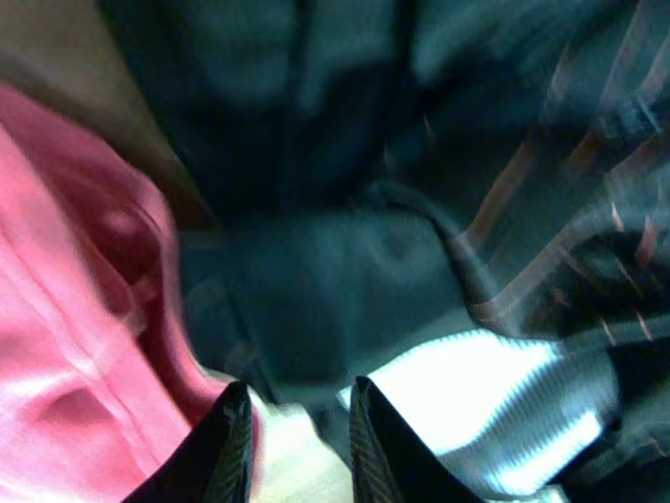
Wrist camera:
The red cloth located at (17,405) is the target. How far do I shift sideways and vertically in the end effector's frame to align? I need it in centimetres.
Shift 8.1 centimetres left and 2.4 centimetres down.
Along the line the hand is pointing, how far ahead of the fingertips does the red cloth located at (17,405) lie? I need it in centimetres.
Close to 2.7 centimetres.
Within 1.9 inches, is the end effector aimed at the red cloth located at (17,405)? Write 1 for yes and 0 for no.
0
